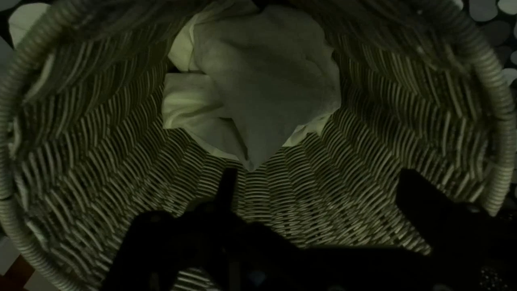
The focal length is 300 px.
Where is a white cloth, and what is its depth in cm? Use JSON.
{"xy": [275, 76], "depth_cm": 29.7}
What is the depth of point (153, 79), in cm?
29.6
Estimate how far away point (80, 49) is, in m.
0.14
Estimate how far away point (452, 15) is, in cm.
10.9
